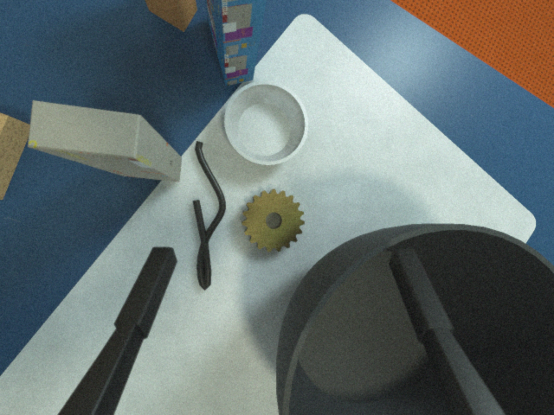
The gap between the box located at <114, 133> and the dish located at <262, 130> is 4 cm.
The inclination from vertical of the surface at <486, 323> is 17 deg.
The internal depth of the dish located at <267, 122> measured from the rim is 2 cm.
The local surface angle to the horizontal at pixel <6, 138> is 90 deg.
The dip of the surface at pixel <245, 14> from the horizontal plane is 90 deg.
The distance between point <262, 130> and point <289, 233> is 9 cm.
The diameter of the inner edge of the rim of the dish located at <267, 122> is 6 cm.
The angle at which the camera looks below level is 81 deg.
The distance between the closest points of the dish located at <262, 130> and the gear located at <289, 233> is 2 cm.
